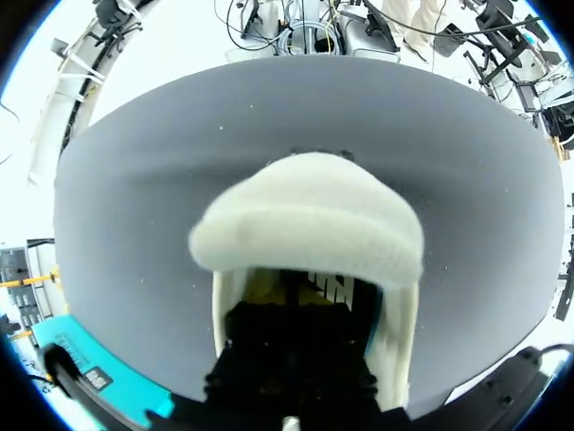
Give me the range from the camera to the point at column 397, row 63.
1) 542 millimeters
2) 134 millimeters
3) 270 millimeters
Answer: 2)
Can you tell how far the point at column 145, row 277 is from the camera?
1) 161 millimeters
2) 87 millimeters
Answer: 1)
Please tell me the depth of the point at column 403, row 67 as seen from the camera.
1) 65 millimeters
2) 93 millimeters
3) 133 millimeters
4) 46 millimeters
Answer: 3)
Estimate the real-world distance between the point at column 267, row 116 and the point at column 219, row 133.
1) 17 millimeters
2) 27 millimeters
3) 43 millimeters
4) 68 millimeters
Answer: 3)
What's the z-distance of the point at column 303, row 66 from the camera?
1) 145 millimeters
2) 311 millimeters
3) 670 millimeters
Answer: 1)
